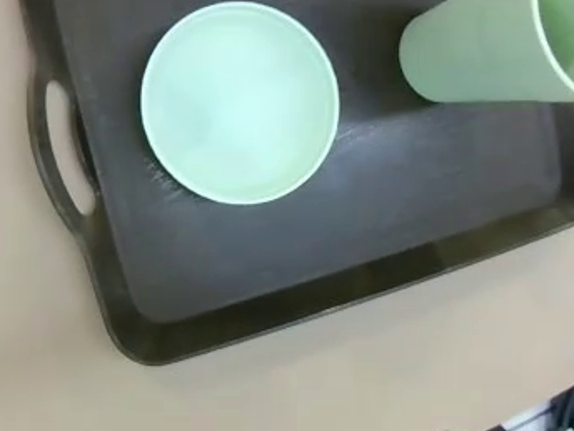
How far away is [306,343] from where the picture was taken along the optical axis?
0.422m

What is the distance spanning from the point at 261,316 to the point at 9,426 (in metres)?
0.189

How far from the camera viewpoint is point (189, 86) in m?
0.364

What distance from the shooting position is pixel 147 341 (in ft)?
1.225

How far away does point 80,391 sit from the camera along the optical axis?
37.6 centimetres

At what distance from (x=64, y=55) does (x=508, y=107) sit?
0.327 metres

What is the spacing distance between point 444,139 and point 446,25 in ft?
0.343

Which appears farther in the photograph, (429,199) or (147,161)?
(429,199)

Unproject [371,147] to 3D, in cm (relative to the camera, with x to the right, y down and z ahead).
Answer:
(5.9, -4.7, 41.8)

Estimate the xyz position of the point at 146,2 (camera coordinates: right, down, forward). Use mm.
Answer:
(-88, -137, 364)

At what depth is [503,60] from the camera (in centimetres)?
30.5

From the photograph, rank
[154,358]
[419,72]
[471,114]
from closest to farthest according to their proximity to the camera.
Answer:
1. [154,358]
2. [419,72]
3. [471,114]

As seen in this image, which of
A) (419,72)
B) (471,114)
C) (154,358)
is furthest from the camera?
(471,114)

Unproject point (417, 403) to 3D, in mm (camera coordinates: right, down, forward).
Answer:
(105, 147, 456)

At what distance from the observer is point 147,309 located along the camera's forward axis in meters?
0.383

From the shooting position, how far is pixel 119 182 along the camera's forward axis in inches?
14.55

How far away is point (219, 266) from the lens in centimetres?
39.3

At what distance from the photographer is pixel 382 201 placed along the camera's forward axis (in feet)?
1.390

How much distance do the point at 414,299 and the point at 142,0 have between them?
0.286 m

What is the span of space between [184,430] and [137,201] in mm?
163

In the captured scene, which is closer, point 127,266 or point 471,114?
point 127,266

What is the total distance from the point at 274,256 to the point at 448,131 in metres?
0.159

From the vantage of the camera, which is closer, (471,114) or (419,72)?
(419,72)
